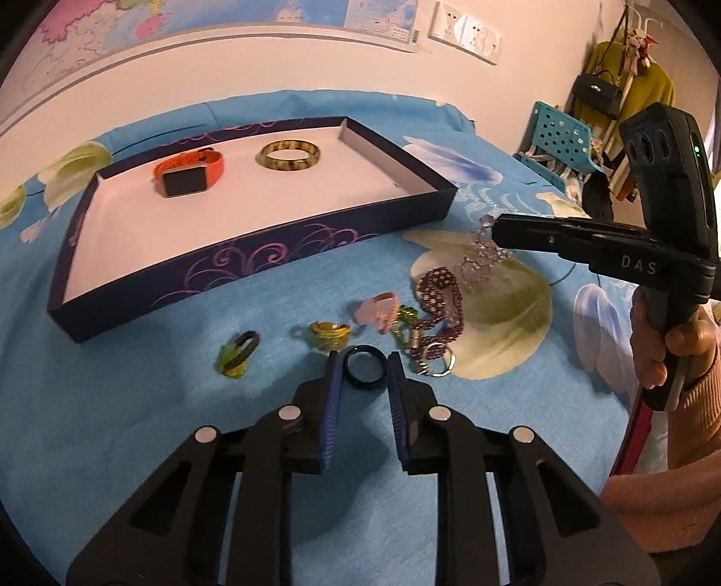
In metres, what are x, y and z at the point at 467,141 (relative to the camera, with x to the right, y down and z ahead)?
(0.192, -0.274, 0.428)

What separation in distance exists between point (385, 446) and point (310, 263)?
0.112m

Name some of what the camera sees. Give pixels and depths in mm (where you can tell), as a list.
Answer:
- mottled green bangle [291, 156]
- orange watch [187, 174]: 178 mm
- black ring [365, 365]
- green-and-black ring [239, 356]
- teal perforated rack [563, 135]: 629 mm
- black bag [597, 93]

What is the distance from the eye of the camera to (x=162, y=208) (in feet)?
0.577

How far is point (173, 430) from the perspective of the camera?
9.0 cm

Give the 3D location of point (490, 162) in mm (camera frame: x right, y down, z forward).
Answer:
(203, -205, 373)

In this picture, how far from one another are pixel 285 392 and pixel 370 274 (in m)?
0.088

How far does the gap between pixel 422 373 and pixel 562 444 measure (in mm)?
103

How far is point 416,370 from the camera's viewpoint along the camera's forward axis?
0.135 meters

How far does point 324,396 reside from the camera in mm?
88

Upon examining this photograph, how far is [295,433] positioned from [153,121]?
0.383 m

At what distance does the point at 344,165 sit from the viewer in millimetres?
260

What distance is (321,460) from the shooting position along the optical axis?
0.067 m

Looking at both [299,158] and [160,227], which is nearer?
[160,227]

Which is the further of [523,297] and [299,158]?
[299,158]

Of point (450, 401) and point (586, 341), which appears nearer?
point (450, 401)

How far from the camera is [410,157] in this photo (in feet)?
0.781

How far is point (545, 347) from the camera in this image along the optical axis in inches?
6.22
